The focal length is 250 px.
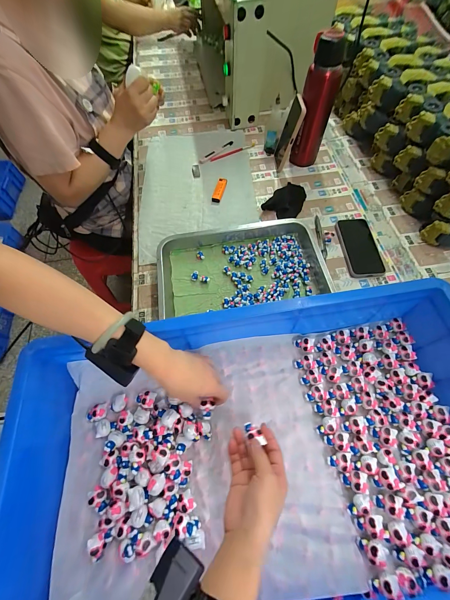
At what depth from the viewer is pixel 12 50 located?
0.434 metres

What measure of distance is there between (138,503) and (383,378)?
417mm

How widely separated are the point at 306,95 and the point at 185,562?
83.3cm

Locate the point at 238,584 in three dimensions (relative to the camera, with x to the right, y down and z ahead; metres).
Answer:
(0.012, 0.245, 0.220)

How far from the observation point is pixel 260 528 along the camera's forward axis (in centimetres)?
25.0

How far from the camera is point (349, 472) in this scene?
14.64 inches

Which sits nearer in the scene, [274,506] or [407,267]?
[274,506]

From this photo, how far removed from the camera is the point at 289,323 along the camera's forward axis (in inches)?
16.65

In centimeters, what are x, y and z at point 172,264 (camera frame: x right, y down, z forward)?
(-12.3, -8.3, 60.1)

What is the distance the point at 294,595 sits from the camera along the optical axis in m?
0.325

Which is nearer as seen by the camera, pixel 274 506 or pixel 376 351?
pixel 274 506

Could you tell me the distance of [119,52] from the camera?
4.393 ft

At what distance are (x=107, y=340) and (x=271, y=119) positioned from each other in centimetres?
94.7

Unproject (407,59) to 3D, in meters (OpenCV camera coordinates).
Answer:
(0.477, -0.628, 0.665)

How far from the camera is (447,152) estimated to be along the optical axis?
1.741 ft

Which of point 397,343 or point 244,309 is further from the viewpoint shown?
point 397,343

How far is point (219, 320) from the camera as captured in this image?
0.378 meters

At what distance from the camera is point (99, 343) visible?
30.5 cm

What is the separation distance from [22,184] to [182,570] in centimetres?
268.9

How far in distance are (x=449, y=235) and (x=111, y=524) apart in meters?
0.827

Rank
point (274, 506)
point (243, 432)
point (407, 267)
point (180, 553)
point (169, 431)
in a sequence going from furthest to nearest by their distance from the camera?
point (407, 267), point (169, 431), point (243, 432), point (274, 506), point (180, 553)

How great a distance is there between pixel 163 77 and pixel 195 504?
4.502 ft

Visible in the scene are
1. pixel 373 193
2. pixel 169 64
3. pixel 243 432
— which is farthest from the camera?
pixel 169 64
